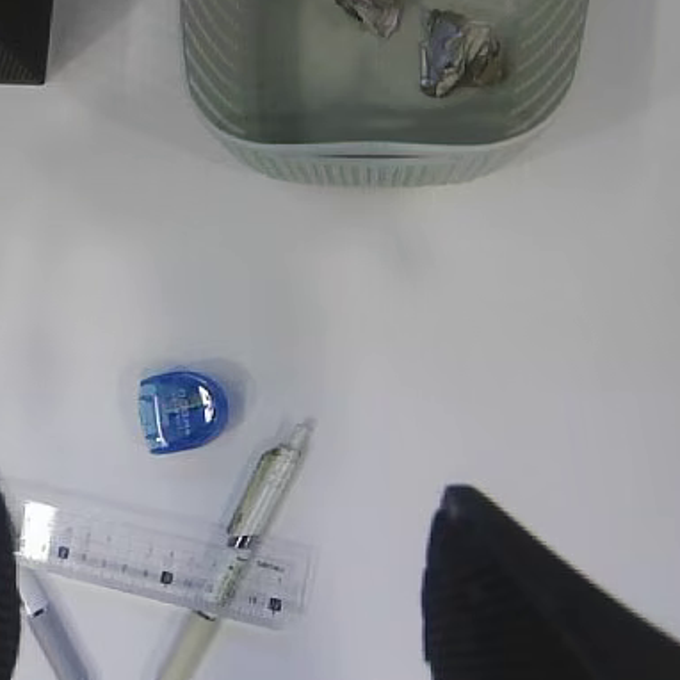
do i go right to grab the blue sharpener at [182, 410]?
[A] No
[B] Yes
A
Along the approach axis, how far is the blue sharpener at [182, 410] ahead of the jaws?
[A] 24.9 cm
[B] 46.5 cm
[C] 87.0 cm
A
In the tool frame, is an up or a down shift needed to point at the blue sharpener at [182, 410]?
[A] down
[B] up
A
